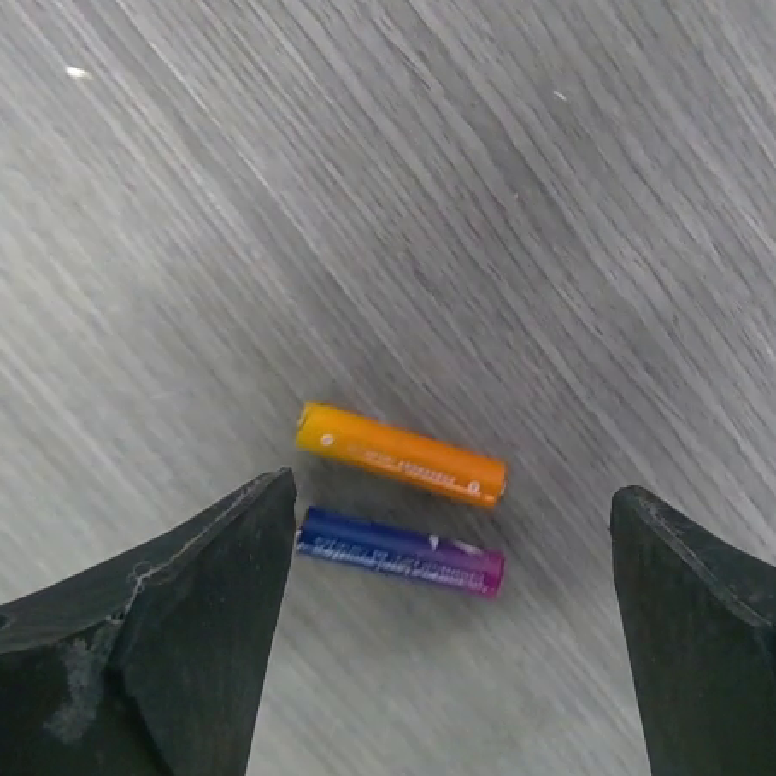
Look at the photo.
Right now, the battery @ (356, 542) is 2.1 centimetres from the gripper tips.
